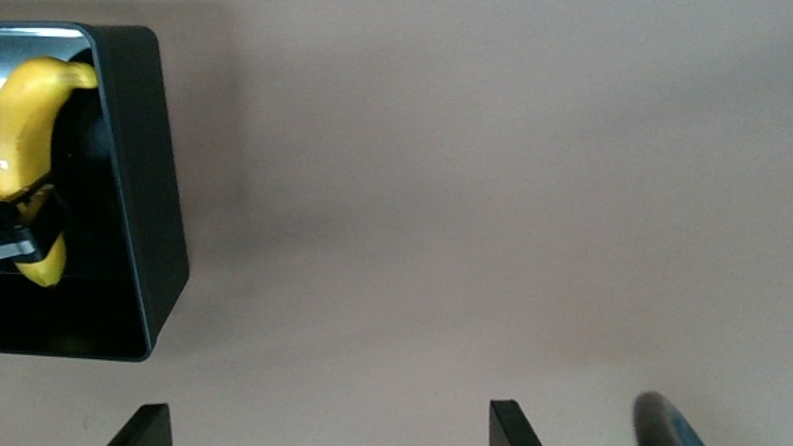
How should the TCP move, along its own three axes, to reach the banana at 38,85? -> 20.9 cm to the left, 12.2 cm up, 21.5 cm forward
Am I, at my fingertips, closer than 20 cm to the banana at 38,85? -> No
